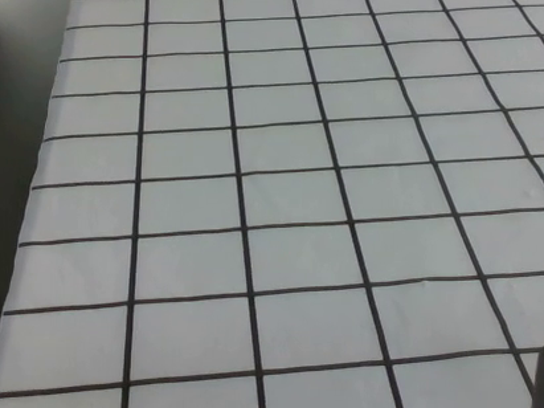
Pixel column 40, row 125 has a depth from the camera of 65 centimeters.
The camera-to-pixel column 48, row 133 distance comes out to 44 centimeters.
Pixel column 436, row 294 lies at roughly 34 centimeters from the camera.
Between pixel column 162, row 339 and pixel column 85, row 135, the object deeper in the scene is pixel column 85, row 135.
